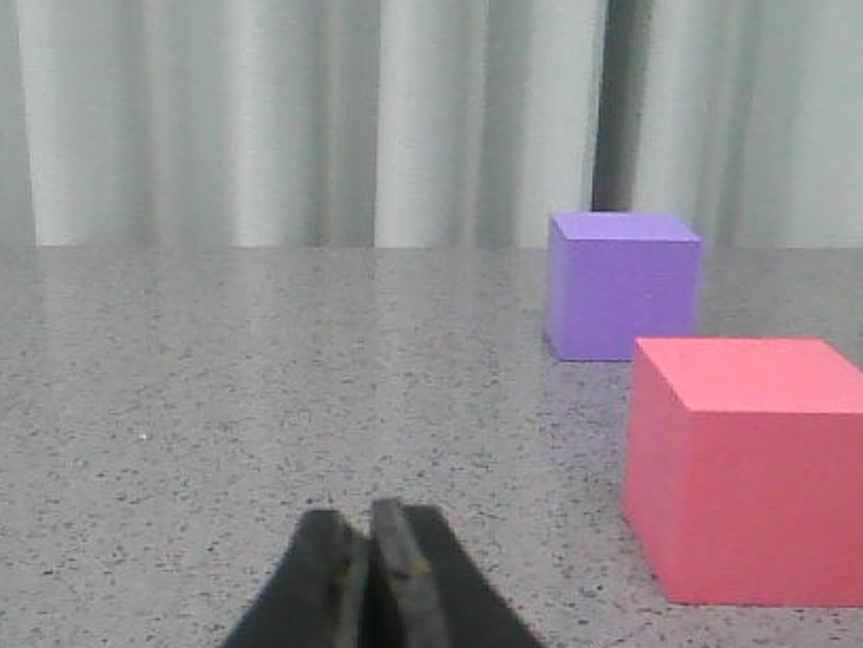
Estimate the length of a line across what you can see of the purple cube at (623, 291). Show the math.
True size ≈ 7.1 cm
Edges: (623, 214), (623, 358)
Size in pixels = 358 - 214 = 144 px
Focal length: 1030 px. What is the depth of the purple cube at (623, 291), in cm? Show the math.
Depth = focal length · true size / size in pixels = 1030 · 7.1 / 144 = 50.8 cm
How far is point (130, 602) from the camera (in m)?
0.298
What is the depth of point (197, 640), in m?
0.280
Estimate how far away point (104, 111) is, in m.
0.695
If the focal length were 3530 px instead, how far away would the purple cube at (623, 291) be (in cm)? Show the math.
Depth = focal length · true size / size in pixels = 3530 · 7.1 / 144 = 174.0 cm
